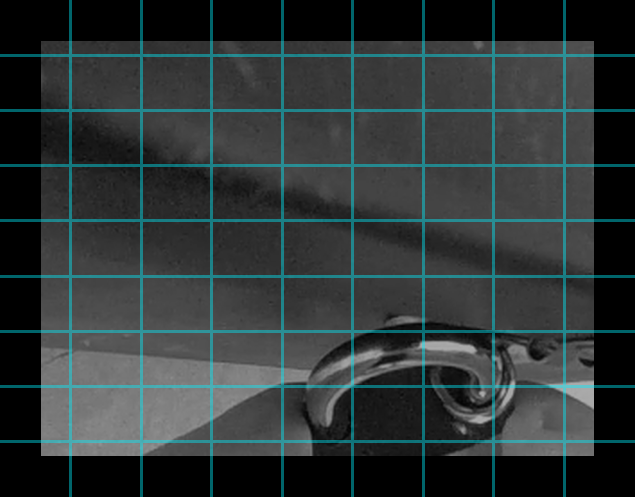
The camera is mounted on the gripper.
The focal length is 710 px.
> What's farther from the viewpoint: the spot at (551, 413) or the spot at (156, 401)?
the spot at (156, 401)
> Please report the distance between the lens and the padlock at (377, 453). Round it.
8 centimetres
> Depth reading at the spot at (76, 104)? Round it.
3 centimetres
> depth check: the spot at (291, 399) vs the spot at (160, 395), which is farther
the spot at (160, 395)
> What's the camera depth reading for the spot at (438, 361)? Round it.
7 centimetres
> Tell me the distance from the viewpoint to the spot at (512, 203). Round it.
5 centimetres
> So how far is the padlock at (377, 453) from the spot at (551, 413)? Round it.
2 centimetres
